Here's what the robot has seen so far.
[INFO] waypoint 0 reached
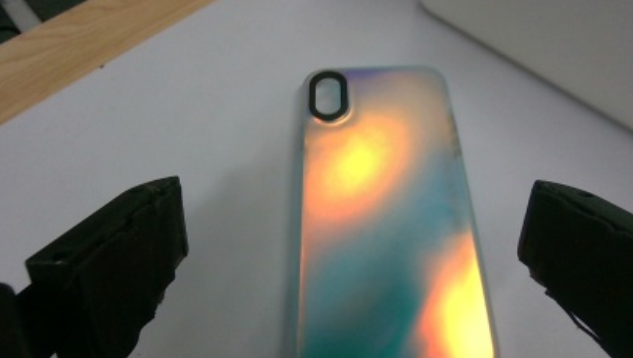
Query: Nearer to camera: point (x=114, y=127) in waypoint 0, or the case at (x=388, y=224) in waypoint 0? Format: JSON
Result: {"result": "case at (x=388, y=224) in waypoint 0"}
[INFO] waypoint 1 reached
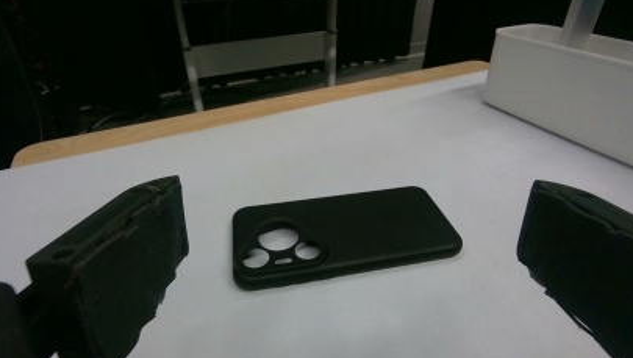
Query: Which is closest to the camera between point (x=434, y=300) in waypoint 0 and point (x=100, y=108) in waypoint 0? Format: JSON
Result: {"result": "point (x=434, y=300) in waypoint 0"}
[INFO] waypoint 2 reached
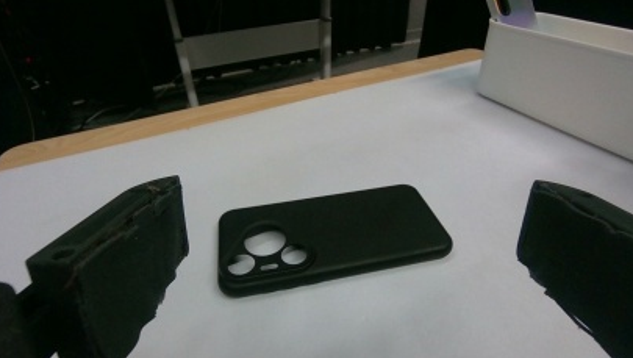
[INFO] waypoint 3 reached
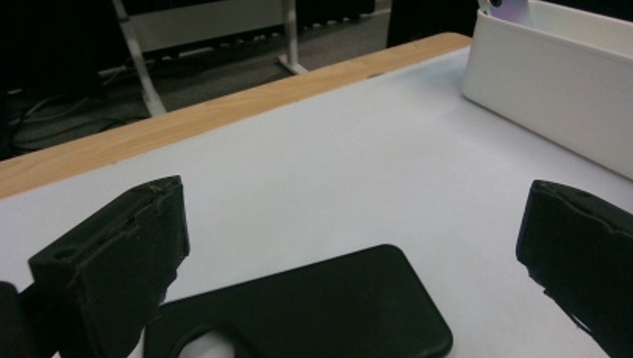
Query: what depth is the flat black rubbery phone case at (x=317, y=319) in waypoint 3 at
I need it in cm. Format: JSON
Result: {"result_cm": 19.1}
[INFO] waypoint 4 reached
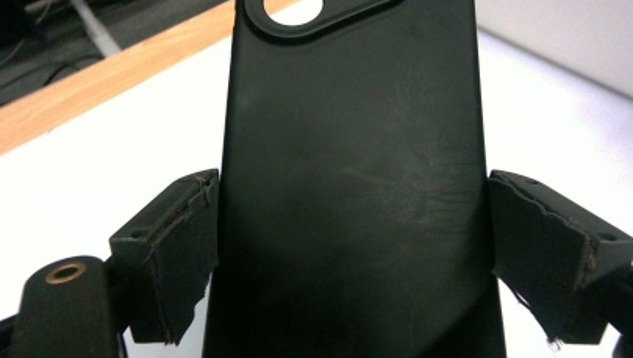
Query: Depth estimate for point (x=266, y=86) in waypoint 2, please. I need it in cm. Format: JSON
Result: {"result_cm": 206.1}
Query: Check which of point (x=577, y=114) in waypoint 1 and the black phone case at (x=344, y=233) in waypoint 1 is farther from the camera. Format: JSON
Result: {"result": "point (x=577, y=114) in waypoint 1"}
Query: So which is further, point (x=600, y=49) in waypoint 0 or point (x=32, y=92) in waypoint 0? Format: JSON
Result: {"result": "point (x=32, y=92) in waypoint 0"}
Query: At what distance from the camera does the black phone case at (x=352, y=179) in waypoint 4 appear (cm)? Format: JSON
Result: {"result_cm": 8.5}
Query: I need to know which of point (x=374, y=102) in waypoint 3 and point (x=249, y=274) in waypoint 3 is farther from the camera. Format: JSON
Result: {"result": "point (x=374, y=102) in waypoint 3"}
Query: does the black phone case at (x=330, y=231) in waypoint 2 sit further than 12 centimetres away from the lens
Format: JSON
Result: {"result": true}
